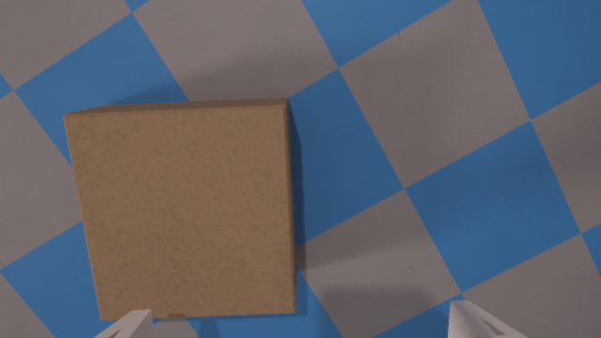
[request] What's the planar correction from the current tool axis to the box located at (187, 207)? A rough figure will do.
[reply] left by 0.03 metres; up by 0.03 metres
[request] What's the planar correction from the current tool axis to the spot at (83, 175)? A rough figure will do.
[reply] left by 0.06 metres; up by 0.04 metres
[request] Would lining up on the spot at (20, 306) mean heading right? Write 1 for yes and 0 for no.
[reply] 0
